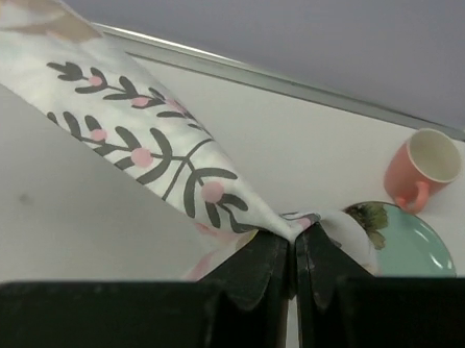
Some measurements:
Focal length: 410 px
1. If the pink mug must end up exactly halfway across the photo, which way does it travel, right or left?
left
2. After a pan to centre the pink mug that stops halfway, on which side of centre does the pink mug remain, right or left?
right
